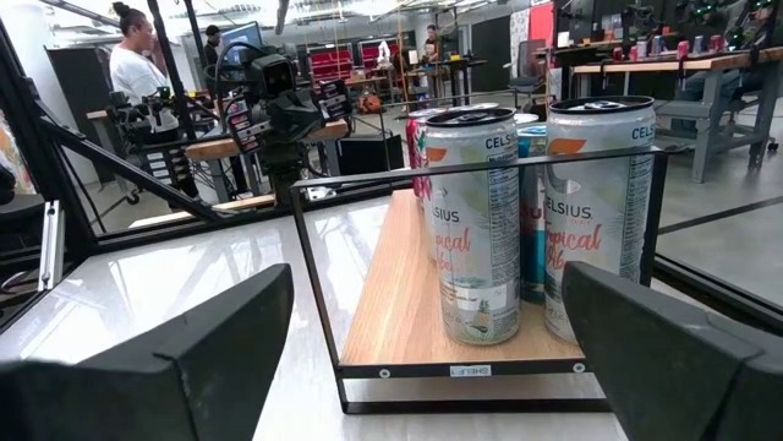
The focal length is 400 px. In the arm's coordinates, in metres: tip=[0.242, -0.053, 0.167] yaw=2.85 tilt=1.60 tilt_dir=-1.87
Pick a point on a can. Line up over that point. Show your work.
Can: at (596, 189)
Going straight down, the gripper lands: below the image
Offset right in the image: about 0.105 m
Offset up in the image: about 0.119 m
Image right, in the arm's axes = (cos(yaw), sin(yaw)) = (cos(2.85), sin(2.85)) = (-0.958, 0.287)
Image up, in the arm's axes = (-sin(yaw), cos(yaw)) = (-0.287, -0.958)
Move = offset right * image right + offset up * image up = 0.105 * (-0.958, 0.287) + 0.119 * (-0.287, -0.958) = (-0.135, -0.084) m
Goal = tip + move = (0.242, -0.053) + (-0.135, -0.084) = (0.107, -0.137) m
Length of the move = sqrt((-0.135)^2 + (-0.084)^2) = 0.159 m
Lined up before moving (within 0.02 m)? 0.159 >= 0.02, so no
